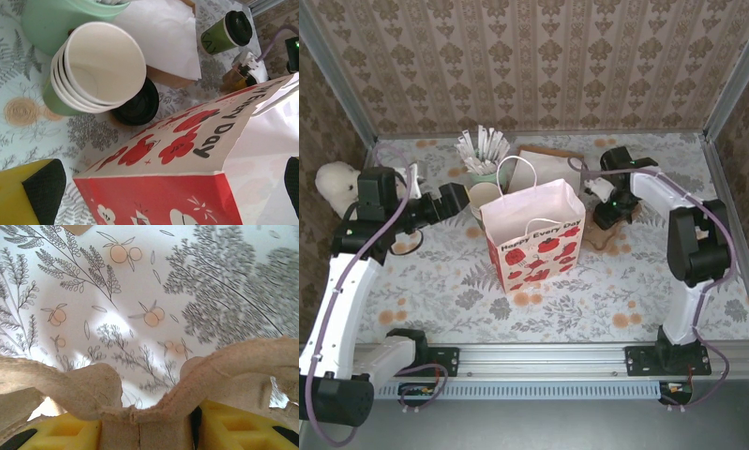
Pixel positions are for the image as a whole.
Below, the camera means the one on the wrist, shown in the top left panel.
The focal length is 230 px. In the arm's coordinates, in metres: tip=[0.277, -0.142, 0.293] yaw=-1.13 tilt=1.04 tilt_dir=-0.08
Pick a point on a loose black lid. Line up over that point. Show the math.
Loose black lid: pixel (136, 104)
Spot straight below the gripper: (34, 177)
Gap right in the image: about 0.134 m
Gap up in the image: about 0.120 m
Image right, in the arm's axes = (cos(yaw), sin(yaw)) = (cos(-1.13), sin(-1.13)) = (0.427, -0.904)
Image up, in the arm's axes = (-sin(yaw), cos(yaw)) = (0.904, 0.427)
Move = gap right * image right + gap up * image up = 0.134 * (0.427, -0.904) + 0.120 * (0.904, 0.427) = (0.166, -0.070) m
Target = tip + move = (0.277, -0.142) + (0.166, -0.070) = (0.443, -0.212) m
Distance to move = sqrt(0.166^2 + (-0.070)^2) = 0.180 m
Lined up before moving (within 0.02 m)? 0.180 >= 0.02, so no
